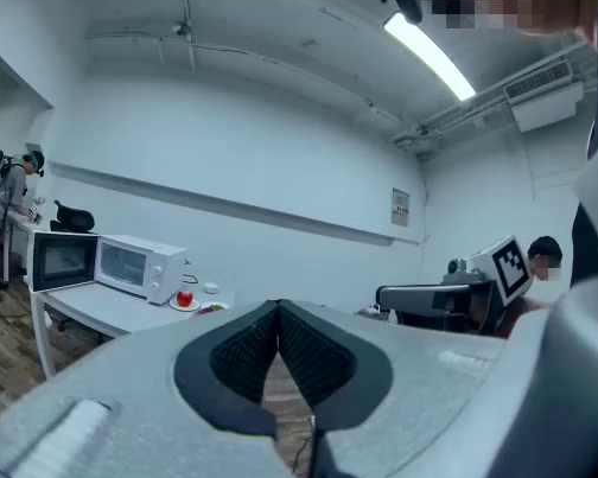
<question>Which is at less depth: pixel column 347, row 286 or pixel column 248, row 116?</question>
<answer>pixel column 248, row 116</answer>
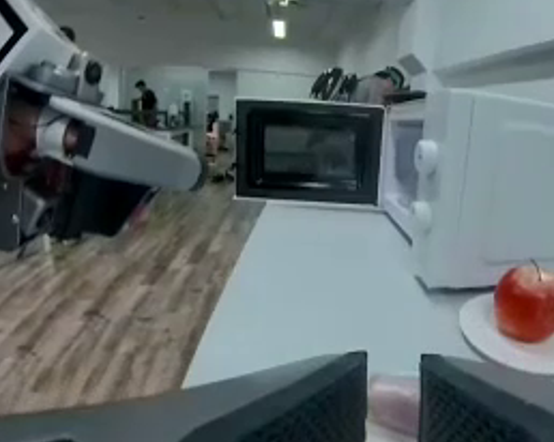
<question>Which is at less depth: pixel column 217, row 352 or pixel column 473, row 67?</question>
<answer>pixel column 217, row 352</answer>
